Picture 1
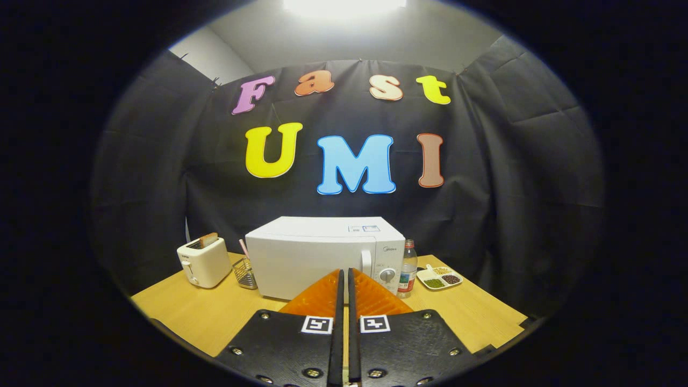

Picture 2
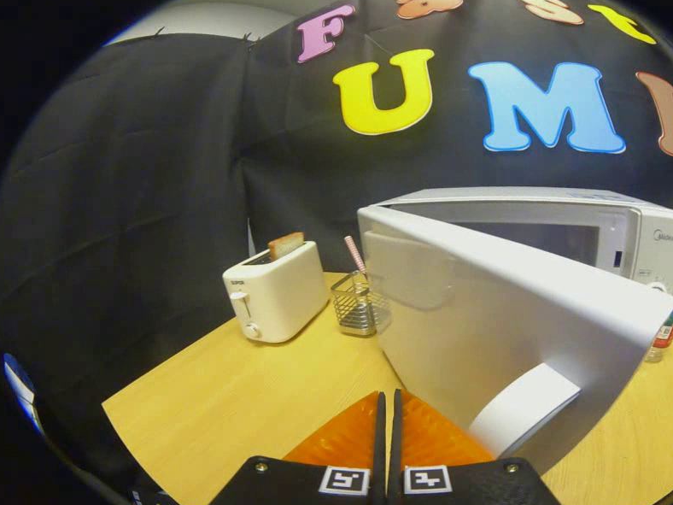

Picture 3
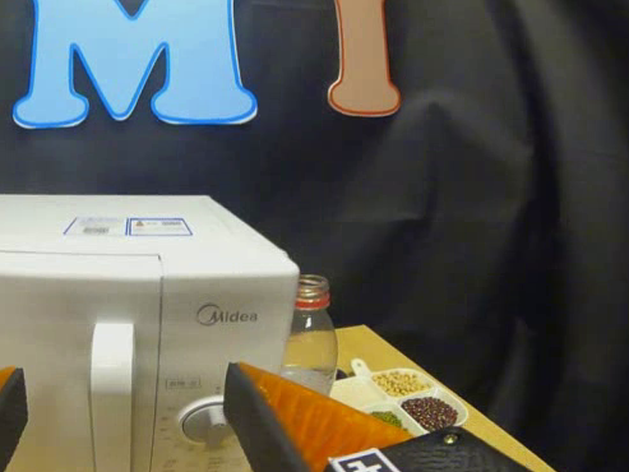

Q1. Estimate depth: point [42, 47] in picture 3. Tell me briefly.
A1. Depth: 43.1 centimeters.

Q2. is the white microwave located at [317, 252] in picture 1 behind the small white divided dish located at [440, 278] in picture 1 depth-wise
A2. no

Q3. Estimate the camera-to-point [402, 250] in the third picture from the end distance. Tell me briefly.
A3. That's 38.1 centimeters.

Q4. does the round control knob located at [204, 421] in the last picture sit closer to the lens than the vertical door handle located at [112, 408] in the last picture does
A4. no

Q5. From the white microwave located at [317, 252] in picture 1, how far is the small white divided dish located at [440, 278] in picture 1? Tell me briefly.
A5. They're about 44.3 centimeters apart.

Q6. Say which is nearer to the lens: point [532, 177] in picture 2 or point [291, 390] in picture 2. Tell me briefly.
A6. Point [291, 390] in picture 2 is in front.

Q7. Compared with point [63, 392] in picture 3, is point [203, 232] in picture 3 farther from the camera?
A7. yes

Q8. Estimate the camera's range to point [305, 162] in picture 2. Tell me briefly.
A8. The camera is 83.5 centimeters from point [305, 162] in picture 2.

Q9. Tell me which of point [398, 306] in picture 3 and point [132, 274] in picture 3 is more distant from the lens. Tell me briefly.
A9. Point [398, 306] in picture 3 is deeper.

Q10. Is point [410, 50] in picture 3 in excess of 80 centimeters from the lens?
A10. no

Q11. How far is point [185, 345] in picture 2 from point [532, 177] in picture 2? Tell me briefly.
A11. About 114.4 centimeters, straight-line.

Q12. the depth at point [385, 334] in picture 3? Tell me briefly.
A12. Around 69.1 centimeters.

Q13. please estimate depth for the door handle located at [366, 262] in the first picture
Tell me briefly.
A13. I'd estimate 36.5 centimeters.

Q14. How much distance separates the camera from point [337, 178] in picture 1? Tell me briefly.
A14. I'd estimate 76.5 centimeters.

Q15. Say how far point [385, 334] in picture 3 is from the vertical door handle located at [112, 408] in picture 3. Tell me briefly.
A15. Roughly 56.9 centimeters.

